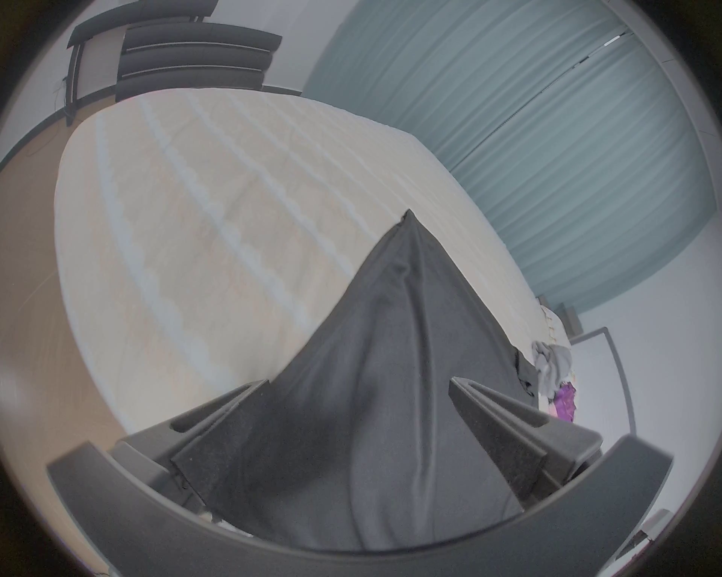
Prompt: Need depth of the spot at pixel column 258, row 295 from the camera. Say it as you would aloud.
Response: fourteen centimetres

Prompt: Need depth of the spot at pixel column 498, row 319 from the camera. Say it as you would aloud.
Response: forty centimetres

Prompt: Need depth of the spot at pixel column 439, row 429 from the camera. Say it as you would aloud.
Response: seventeen centimetres

Prompt: Need depth of the spot at pixel column 194, row 397 from the camera. Say it as you would aloud.
Response: nine centimetres

Prompt: Need depth of the spot at pixel column 186, row 331 from the camera. Say it as you would aloud.
Response: ten centimetres

Prompt: Need depth of the spot at pixel column 443, row 236 from the camera. Say it as you would aloud.
Response: forty centimetres

Prompt: What's the depth to the spot at pixel column 235, row 201? Say it as you would aloud.
Response: sixteen centimetres

Prompt: How far is it from the spot at pixel column 498, row 319 over to the spot at pixel column 443, row 236? Say it as you would aloud.
Response: twenty-three centimetres

